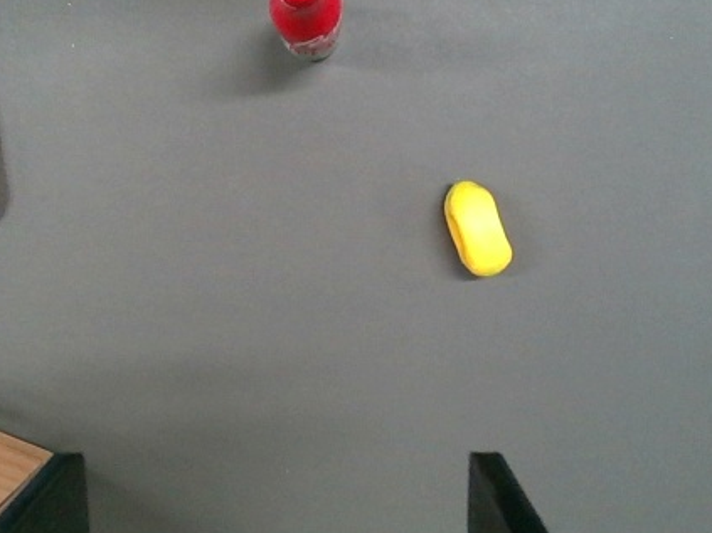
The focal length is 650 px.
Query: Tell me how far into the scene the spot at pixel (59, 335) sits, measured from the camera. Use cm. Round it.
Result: 60 cm
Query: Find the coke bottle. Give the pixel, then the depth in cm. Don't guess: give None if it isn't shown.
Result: (307, 7), 43 cm
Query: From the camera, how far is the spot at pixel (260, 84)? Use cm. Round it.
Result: 57 cm
